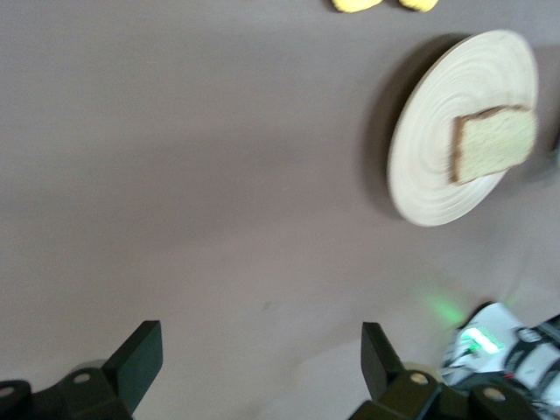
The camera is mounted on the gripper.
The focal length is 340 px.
Operator: Which object lies further away from the lens, the point at 327,395 or the plate @ 428,166?
Robot: The point at 327,395 is the more distant one.
Operator: Which sits further from the lens, the point at 504,78 or the point at 190,262?
Robot: The point at 504,78 is the farther one.
Operator: I'm trying to tell which is farther from the camera, the point at 443,177 or the point at 371,303.
Robot: The point at 371,303 sits farther back.
Operator: From this vantage point, how far off is the point at 332,202?
Robot: It's about 50.9 centimeters away.
Operator: how about the point at 317,393, is it farther than 200 centimeters from the camera
Robot: No.
